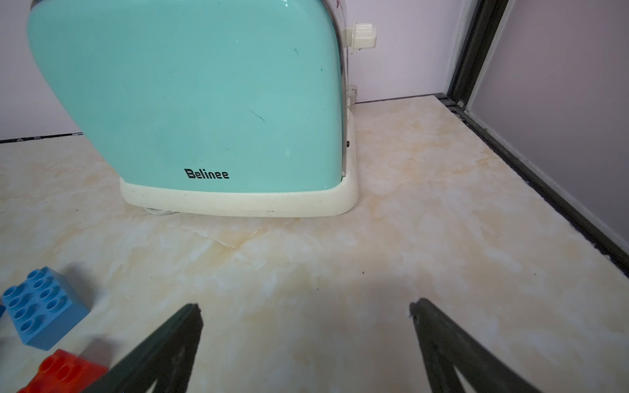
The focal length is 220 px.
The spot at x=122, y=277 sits 21.4 centimeters from the camera.
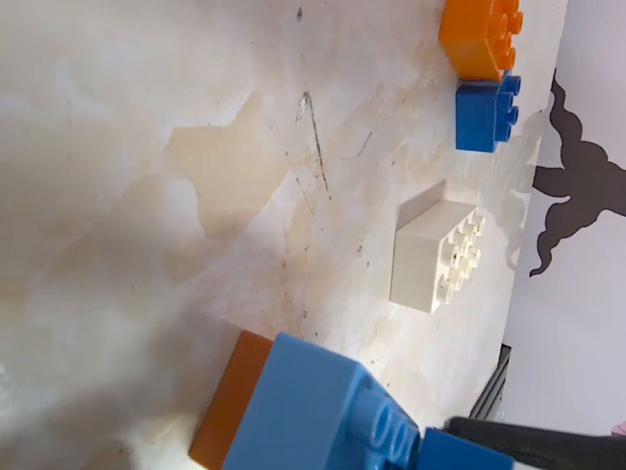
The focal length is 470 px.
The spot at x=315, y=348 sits 9.6 centimeters from the camera.
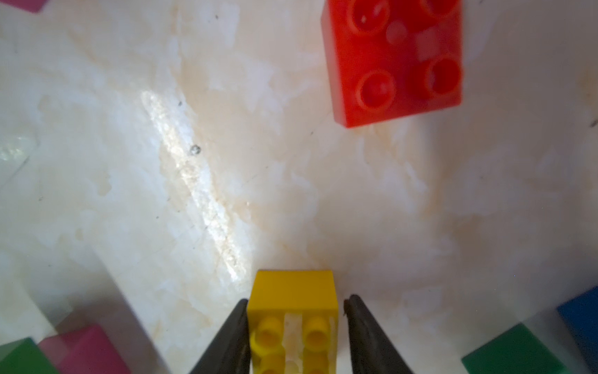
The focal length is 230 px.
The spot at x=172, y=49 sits 7.6 centimeters from the camera.
